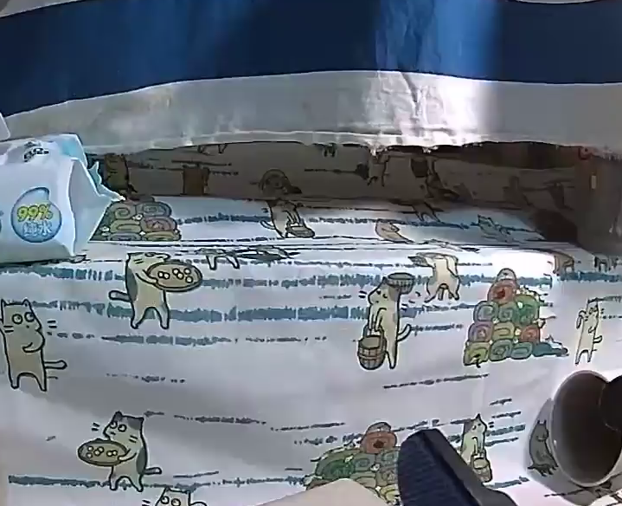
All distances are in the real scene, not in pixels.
pixel (343, 431) to pixel (518, 59) dist - 29.7 cm
which nearer pixel (101, 377) or pixel (522, 356) - pixel (101, 377)
distance camera to pixel (407, 112) - 32.6 cm
pixel (560, 344) distance to camera - 36.8 cm
Distance (pixel (413, 260), pixel (522, 356)) - 12.2 cm
range to pixel (343, 431) - 30.7 cm
